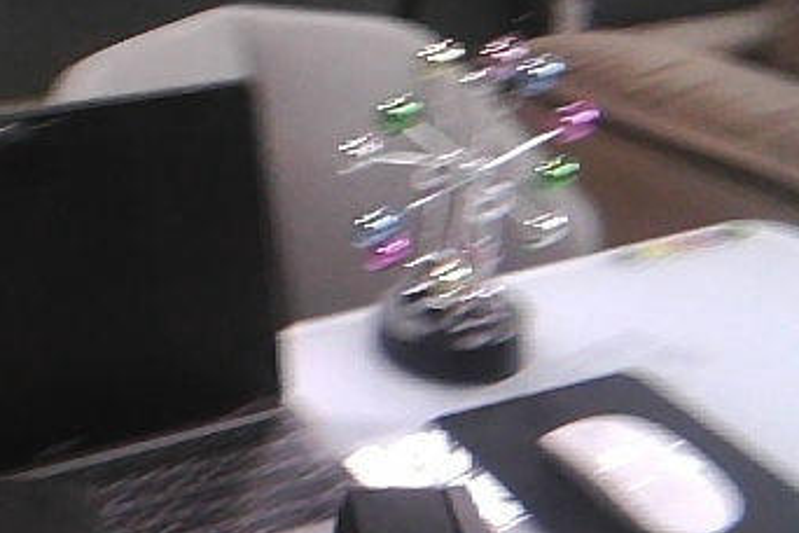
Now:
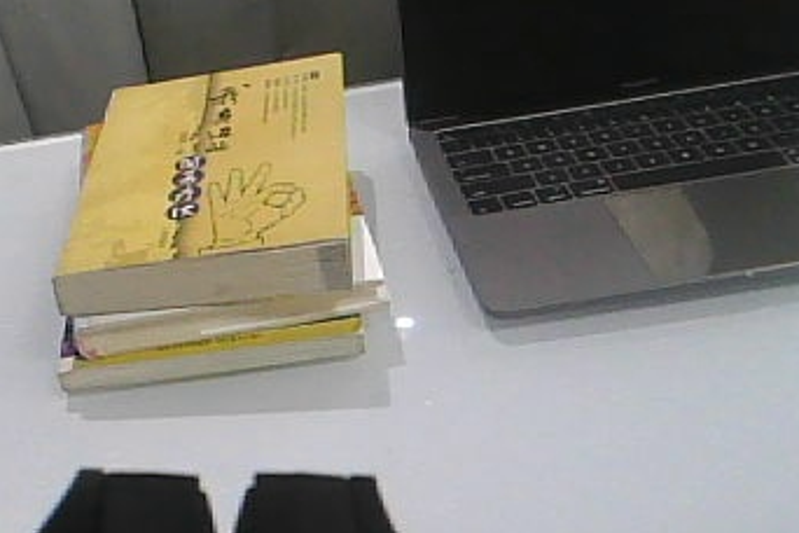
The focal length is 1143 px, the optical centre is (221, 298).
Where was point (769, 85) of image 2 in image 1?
[183, 447]
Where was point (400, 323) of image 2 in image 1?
out of view
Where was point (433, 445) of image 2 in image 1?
out of view
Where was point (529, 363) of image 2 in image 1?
out of view
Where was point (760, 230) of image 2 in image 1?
out of view
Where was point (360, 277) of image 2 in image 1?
out of view
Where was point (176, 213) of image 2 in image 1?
out of view
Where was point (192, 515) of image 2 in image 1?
on the gripper
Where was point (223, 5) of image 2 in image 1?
out of view
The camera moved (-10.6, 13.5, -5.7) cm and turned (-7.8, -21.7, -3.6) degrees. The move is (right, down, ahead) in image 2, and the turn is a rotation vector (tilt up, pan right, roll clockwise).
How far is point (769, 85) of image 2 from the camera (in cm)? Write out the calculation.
Match in image 1: (183, 447)
Lens distortion: small
Corrected for the turn = (183, 447) rotated by (7.8, 21.7, 3.6) degrees = (626, 304)
Parallax in y = 304 - 85 = 219 px
Pixels from centre = 304 - 298 = 6 px
Depth = (focal length × move down - pixels from centre × move ahead) / parallax = (1143 × 13.5 - 6 × (-5.7)) / 219 = (15430.5 - (-34.2)) / 219 = 15464.7 / 219 = 70.6 cm
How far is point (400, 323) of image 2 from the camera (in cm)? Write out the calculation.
Match in image 1: out of view, so can't triangulate
Estimated depth ≈ 58.5 cm
